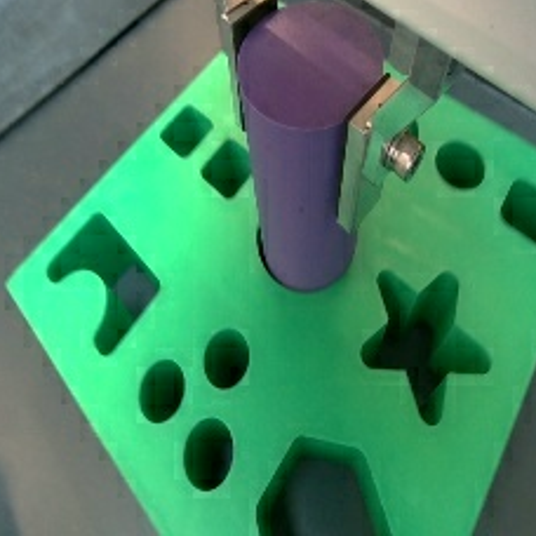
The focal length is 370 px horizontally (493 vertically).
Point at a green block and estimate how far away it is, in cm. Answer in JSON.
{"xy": [208, 382], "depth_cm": 16.8}
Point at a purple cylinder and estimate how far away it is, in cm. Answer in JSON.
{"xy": [304, 69], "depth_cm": 12.0}
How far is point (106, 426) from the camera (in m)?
0.16
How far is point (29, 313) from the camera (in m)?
0.19
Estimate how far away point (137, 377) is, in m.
0.17
